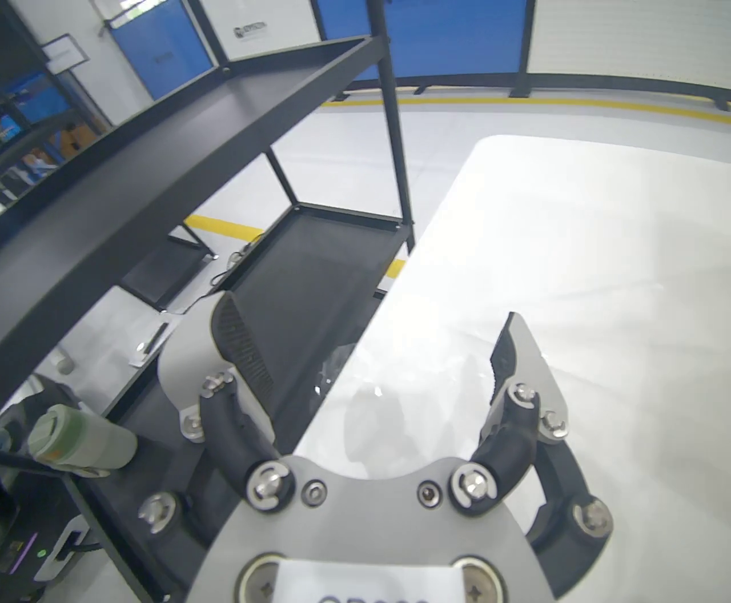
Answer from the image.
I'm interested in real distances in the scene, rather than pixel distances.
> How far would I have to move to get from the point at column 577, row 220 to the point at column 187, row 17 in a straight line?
Roughly 3.46 meters.
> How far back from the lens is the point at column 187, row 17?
It's roughly 2.08 meters from the lens.
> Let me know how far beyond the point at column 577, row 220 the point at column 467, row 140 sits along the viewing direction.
1.32 meters behind.
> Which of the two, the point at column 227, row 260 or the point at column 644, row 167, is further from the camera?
Probably the point at column 227, row 260.
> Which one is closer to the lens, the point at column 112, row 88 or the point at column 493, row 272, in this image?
That would be the point at column 493, row 272.
